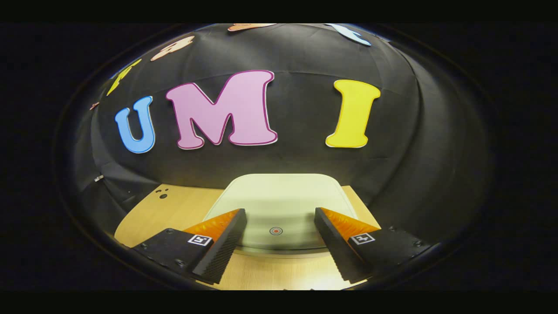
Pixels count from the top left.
> I'd like to know the distance between the pale lid near (284, 200) and the surface at (351, 162). Tell me briefly.
roughly 0.420 metres
> Relative to the camera, is the surface at (319, 60) nearer than the surface at (228, 167)? True or false?
True.
> Tell me if the surface at (243, 107) is nearer to the camera than 0.7 metres. True or false?
True.
> How far do you reckon the surface at (319, 60) is from the surface at (228, 167)? Tell me briefly.
I'd say 0.544 metres.
